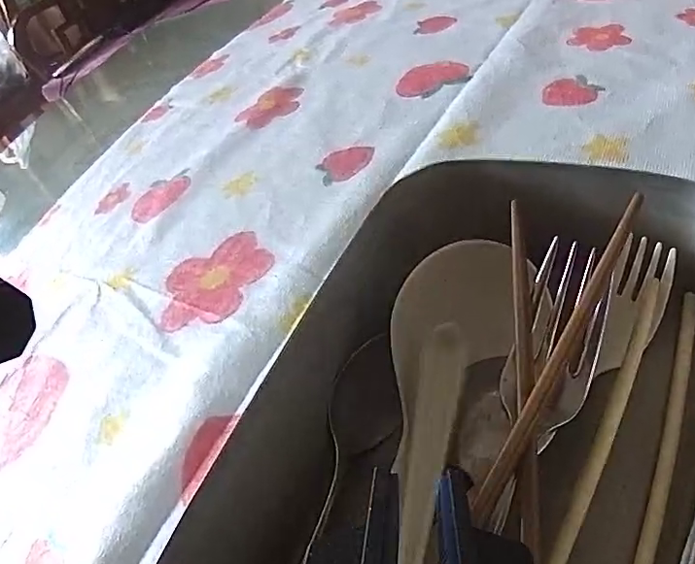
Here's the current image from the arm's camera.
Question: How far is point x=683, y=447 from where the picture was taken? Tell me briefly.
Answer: Depth: 156mm.

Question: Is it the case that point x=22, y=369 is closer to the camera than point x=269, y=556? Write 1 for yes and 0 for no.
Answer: 0

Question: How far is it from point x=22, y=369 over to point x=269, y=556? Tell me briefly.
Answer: About 237mm, straight-line.

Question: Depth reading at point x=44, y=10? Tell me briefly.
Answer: Somewhere near 1445mm.

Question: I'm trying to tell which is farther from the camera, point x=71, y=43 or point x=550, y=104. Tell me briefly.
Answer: Point x=71, y=43 is the more distant one.

